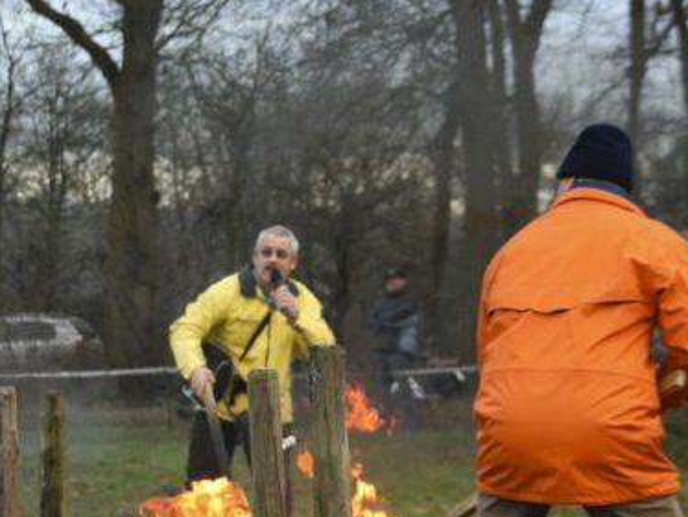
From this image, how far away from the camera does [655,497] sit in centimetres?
568

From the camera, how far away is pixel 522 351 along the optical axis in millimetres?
5722

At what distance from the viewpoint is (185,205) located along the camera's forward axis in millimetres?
31214

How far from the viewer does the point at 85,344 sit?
25424mm

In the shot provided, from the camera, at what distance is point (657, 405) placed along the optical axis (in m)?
5.72

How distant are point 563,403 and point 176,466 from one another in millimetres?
11954

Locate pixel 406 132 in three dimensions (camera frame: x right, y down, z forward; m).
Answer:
(0.92, -1.87, 25.41)

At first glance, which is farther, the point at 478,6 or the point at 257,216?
the point at 257,216

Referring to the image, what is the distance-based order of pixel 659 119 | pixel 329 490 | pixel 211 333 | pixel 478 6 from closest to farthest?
1. pixel 329 490
2. pixel 211 333
3. pixel 478 6
4. pixel 659 119

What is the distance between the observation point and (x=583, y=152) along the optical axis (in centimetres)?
606

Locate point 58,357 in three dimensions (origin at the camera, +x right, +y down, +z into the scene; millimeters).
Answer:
(-4262, 1467, 25047)

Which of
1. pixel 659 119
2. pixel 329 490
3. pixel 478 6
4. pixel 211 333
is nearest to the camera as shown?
pixel 329 490

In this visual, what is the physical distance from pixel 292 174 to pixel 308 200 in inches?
20.1

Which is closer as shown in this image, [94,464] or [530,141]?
[94,464]

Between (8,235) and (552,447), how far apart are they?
25.4 meters

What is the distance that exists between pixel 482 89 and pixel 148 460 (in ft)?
20.9

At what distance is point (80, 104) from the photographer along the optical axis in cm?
2930

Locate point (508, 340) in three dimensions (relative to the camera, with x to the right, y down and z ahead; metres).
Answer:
(0.56, 0.28, 5.79)

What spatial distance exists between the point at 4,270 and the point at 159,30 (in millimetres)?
5736

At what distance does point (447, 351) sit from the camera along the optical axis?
90.6 ft

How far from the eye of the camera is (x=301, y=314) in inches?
345

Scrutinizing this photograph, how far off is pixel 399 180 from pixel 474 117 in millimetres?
7598
